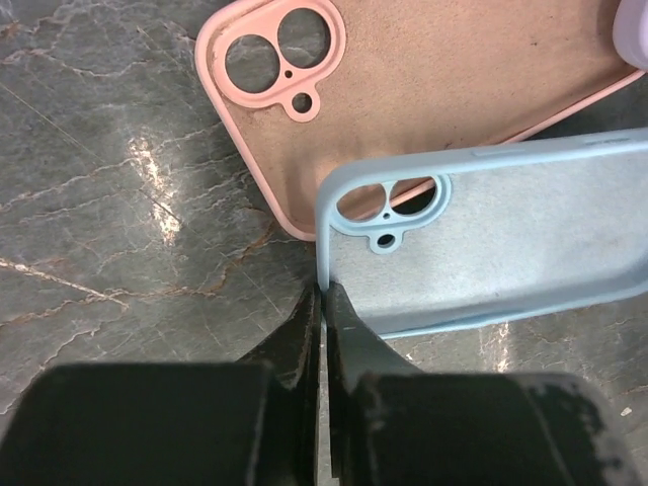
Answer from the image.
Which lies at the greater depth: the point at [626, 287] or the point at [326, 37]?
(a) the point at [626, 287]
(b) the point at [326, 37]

(a) the point at [626, 287]

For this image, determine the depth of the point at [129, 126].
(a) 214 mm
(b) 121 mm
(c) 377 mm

(b) 121 mm

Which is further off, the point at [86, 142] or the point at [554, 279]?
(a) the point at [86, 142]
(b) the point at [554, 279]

(b) the point at [554, 279]

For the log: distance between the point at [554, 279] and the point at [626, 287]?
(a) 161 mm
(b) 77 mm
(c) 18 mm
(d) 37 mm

(d) 37 mm

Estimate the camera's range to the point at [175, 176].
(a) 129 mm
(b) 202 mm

(a) 129 mm

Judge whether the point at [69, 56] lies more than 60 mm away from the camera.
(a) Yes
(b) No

(a) Yes

